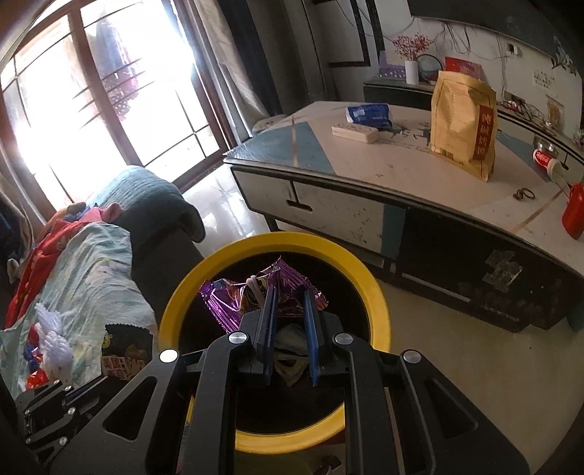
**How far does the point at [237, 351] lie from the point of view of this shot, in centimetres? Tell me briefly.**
The estimated depth of the point at [237, 351] from the camera is 6.9 centimetres.

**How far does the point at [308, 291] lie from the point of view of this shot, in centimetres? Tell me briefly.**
The estimated depth of the point at [308, 291] from the camera is 11.3 centimetres.

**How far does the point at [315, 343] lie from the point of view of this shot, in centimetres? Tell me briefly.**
The estimated depth of the point at [315, 343] from the camera is 7.4 centimetres.

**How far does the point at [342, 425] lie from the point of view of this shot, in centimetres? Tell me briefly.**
The estimated depth of the point at [342, 425] from the camera is 13.5 centimetres.

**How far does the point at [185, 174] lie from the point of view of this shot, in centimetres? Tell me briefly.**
The estimated depth of the point at [185, 174] from the camera is 175.4 centimetres.

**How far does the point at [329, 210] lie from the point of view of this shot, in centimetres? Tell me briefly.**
The estimated depth of the point at [329, 210] from the camera is 64.5 centimetres.

